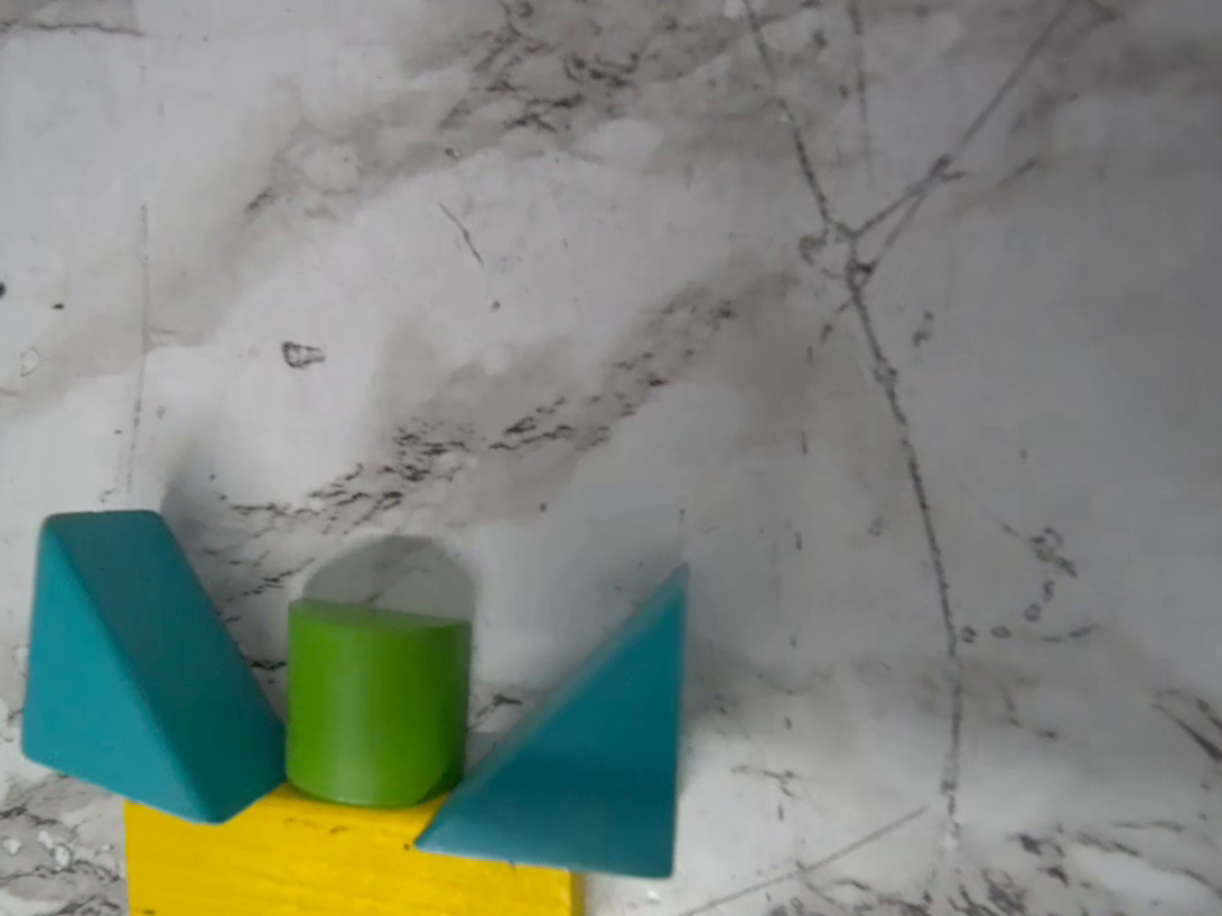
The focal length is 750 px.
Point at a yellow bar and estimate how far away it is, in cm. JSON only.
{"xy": [309, 868], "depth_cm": 13.9}
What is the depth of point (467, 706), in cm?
14.4
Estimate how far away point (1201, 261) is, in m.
0.111
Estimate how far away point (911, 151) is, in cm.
11.9
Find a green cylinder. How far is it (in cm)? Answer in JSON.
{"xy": [376, 662], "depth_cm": 13.1}
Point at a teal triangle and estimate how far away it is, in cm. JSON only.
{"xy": [152, 718], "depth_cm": 12.8}
